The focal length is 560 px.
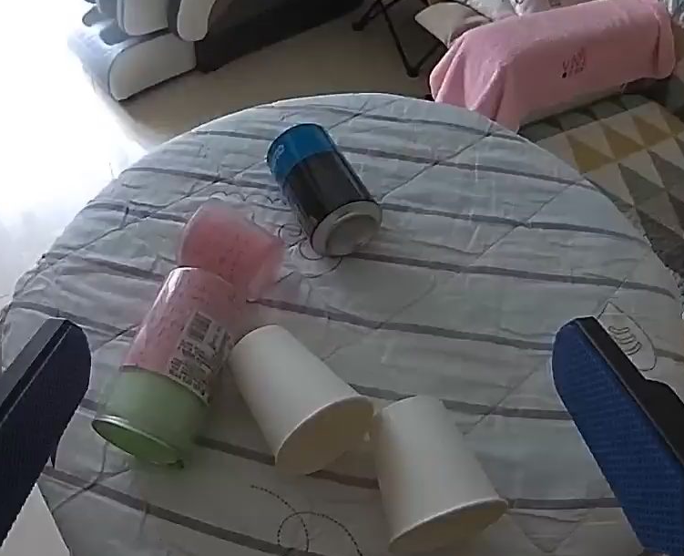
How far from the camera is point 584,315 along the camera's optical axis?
1.457ft

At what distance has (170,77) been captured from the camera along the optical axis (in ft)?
6.220

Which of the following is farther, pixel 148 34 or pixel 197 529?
pixel 148 34

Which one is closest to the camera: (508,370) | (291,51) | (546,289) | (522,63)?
(508,370)

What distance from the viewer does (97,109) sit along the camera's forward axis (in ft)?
5.902

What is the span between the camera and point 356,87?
1.866 meters

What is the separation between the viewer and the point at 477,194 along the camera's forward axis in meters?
0.532

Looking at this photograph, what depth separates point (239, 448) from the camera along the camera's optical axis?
15.05 inches

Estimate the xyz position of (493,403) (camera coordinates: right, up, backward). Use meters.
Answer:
(0.111, -0.096, -0.403)

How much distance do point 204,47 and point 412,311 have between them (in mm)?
1698

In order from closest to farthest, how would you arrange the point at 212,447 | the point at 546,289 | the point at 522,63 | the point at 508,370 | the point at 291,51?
the point at 212,447 → the point at 508,370 → the point at 546,289 → the point at 522,63 → the point at 291,51

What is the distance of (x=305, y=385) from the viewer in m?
0.345

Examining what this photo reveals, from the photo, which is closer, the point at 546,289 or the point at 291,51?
the point at 546,289

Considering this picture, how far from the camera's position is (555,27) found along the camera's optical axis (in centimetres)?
101.8

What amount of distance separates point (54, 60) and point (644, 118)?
2.182 metres

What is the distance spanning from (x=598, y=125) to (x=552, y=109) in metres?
0.129

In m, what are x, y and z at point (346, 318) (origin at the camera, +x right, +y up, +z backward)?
(0.004, -0.033, -0.452)

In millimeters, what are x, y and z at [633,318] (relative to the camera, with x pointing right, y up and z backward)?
(249, -45, -439)

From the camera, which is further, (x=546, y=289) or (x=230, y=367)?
(x=546, y=289)

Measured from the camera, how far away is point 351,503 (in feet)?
1.182

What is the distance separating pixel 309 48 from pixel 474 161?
167.1 cm

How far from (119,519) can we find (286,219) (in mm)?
301

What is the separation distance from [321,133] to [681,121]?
1.118 meters
